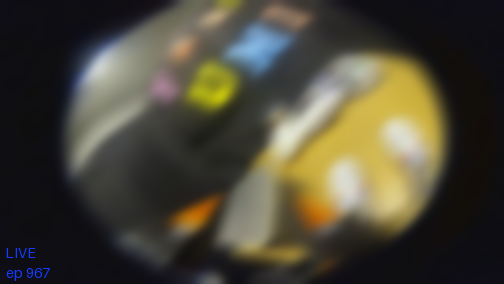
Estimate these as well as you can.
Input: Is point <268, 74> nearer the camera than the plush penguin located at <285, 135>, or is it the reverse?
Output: The plush penguin located at <285, 135> sits closer.
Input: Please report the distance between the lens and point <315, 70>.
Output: It's roughly 591 mm from the lens.
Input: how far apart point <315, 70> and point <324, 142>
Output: About 554 mm.
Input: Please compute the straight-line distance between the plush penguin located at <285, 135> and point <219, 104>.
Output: Somewhere around 603 mm.
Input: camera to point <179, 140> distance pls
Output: Somewhere near 1089 mm.
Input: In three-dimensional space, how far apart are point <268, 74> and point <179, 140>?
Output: Around 1010 mm, point to point.
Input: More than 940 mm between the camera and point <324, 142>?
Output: no
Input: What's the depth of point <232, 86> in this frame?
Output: It's roughly 771 mm from the lens.
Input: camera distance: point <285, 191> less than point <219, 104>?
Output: yes
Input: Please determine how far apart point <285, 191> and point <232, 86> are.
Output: 789 mm or so.
